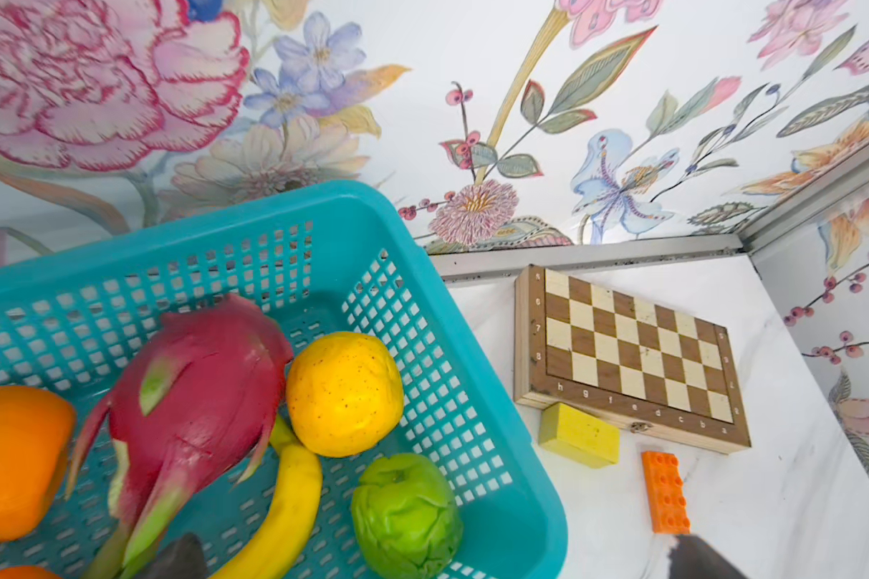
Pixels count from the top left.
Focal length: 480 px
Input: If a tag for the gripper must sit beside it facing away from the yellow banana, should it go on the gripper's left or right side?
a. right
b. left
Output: a. right
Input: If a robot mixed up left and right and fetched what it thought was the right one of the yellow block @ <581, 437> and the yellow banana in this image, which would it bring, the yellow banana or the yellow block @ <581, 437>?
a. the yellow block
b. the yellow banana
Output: b. the yellow banana
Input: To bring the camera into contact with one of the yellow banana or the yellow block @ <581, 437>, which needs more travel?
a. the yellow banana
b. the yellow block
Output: b. the yellow block
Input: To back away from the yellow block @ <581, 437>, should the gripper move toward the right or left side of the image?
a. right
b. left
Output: b. left
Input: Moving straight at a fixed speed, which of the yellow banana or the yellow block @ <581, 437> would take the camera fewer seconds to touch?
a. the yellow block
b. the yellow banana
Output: b. the yellow banana
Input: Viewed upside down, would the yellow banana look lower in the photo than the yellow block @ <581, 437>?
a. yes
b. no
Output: b. no
